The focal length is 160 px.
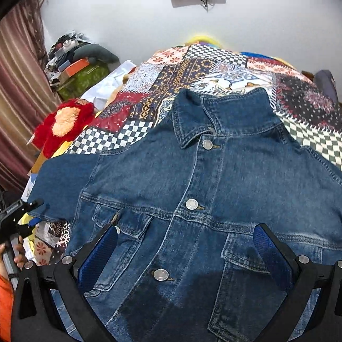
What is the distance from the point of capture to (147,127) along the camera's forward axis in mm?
381

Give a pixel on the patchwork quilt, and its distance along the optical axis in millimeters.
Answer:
(157, 78), 513 millimeters

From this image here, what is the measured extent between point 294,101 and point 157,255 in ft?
1.373

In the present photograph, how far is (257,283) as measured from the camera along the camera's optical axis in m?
0.119

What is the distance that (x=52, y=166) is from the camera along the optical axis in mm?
353

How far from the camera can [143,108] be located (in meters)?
0.398

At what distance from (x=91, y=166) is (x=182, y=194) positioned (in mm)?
243

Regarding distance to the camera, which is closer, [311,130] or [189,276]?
[189,276]

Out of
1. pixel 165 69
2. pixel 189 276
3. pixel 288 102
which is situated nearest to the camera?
pixel 189 276

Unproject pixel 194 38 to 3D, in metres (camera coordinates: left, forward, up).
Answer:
(-0.166, 1.023, 1.133)

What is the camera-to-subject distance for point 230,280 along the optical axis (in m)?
0.134

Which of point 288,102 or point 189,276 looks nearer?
point 189,276

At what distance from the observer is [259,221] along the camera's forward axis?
17.0 centimetres

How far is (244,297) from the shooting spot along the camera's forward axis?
11.1 centimetres

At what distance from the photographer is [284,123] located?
0.774 ft

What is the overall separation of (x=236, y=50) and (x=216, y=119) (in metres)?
1.290

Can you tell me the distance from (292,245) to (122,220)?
0.236 meters

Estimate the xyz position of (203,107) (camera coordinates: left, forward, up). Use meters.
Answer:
(-0.055, 0.263, 0.111)
